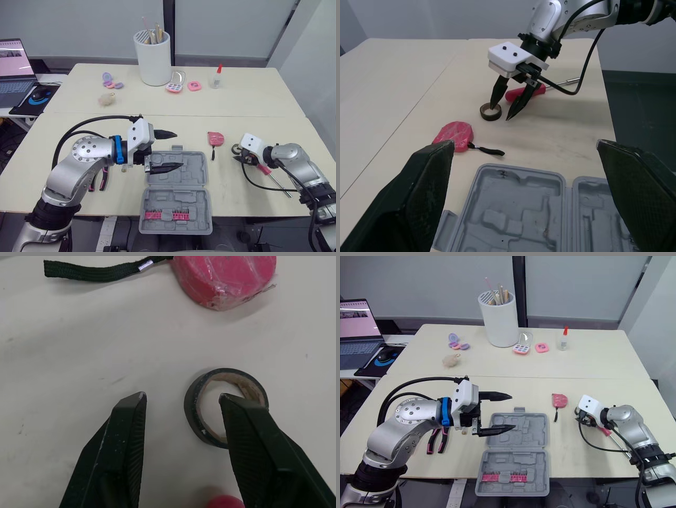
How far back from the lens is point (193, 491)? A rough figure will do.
approximately 105 millimetres

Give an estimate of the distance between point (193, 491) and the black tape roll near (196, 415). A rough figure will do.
approximately 36 millimetres

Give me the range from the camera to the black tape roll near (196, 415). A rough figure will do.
approximately 106 millimetres

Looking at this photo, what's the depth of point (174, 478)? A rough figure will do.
approximately 104 millimetres

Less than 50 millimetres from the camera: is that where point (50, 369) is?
nope

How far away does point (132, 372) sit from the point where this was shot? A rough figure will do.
approximately 112 millimetres

